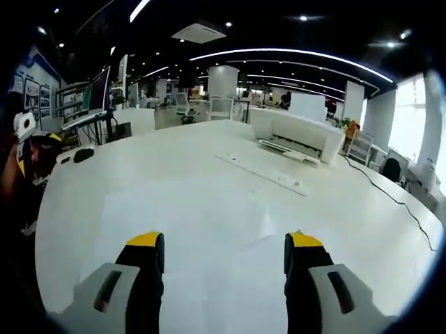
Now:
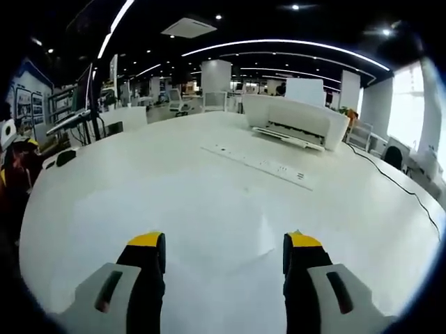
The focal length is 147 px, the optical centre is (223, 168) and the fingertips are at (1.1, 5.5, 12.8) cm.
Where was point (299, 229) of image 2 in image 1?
[300, 229]
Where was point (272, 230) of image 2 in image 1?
[273, 234]
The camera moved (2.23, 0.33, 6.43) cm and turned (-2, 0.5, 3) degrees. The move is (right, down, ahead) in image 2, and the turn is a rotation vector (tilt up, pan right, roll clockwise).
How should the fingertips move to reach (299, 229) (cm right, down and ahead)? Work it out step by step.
In image 1: (300, 229)
Lens distortion: too large to triangulate
Depth: about 16.4 cm
Right of the camera: about 10.0 cm
Down from the camera: about 8.1 cm
Offset = (right, down, depth) - fingertips = (10.0, 8.1, 16.4) - (1.1, 5.5, 12.8) = (8.9, 2.6, 3.6) cm
Would closing now pinch that exact spot? no
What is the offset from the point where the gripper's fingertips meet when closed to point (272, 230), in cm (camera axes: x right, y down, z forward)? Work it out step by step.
In image 1: (273, 234)
Lens distortion: too large to triangulate
Depth: about 16.6 cm
Right of the camera: about 6.2 cm
Down from the camera: about 7.8 cm
Offset = (right, down, depth) - fingertips = (6.2, 7.8, 16.6) - (1.1, 5.5, 12.8) = (5.1, 2.3, 3.8) cm
Would closing now pinch that exact spot? no
